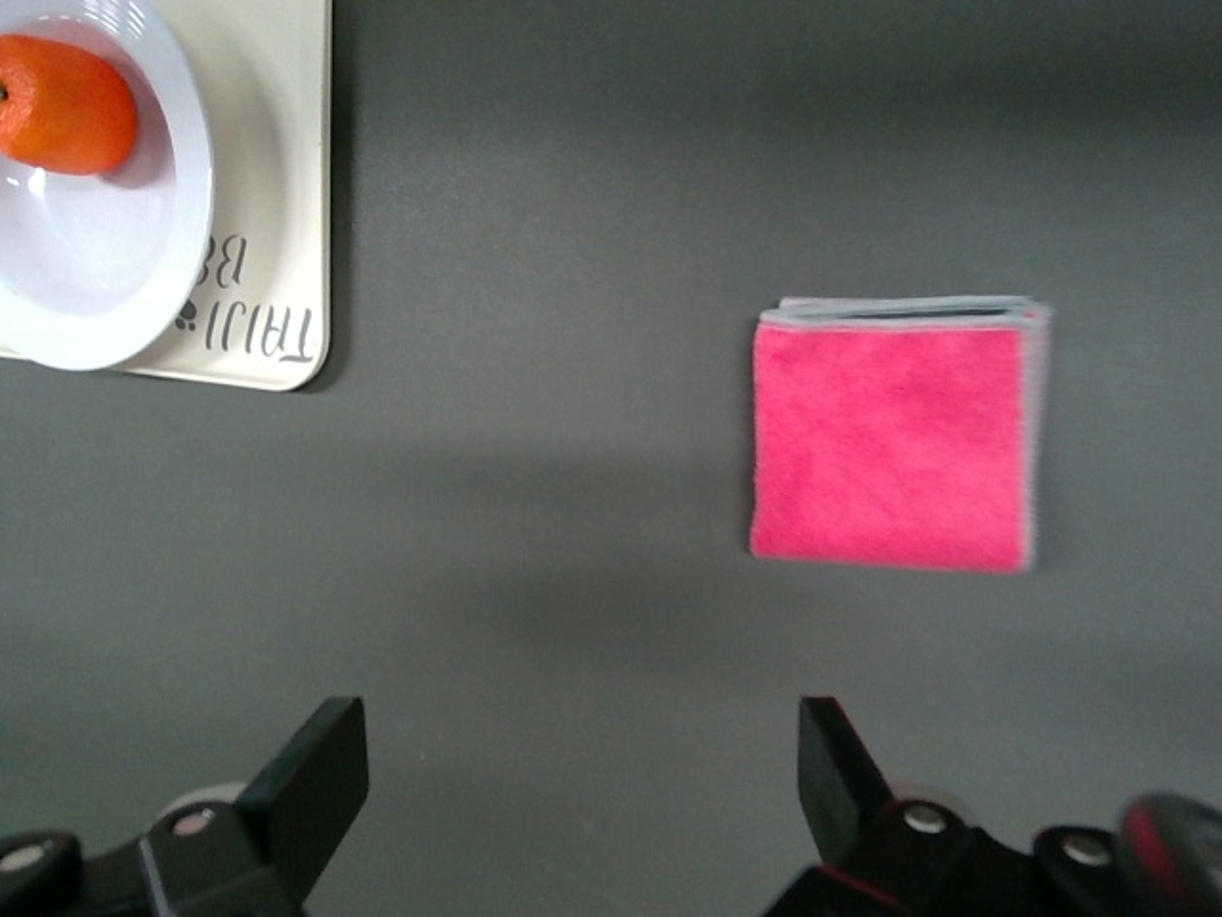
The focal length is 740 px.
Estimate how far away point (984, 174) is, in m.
0.318
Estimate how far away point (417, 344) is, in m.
0.406
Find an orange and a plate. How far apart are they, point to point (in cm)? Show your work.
Orange: at (65, 104), depth ≈ 39.1 cm
Plate: at (104, 249), depth ≈ 45.5 cm
Offset in the image plane ≈ 6.4 cm
Depth offset = 45.5 - 39.1 = 6.4 cm
Straight-line distance = √(offset in the image plane² + depth offset²) = √(6.4² + 6.4²) = 9.1 cm
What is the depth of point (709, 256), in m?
0.356
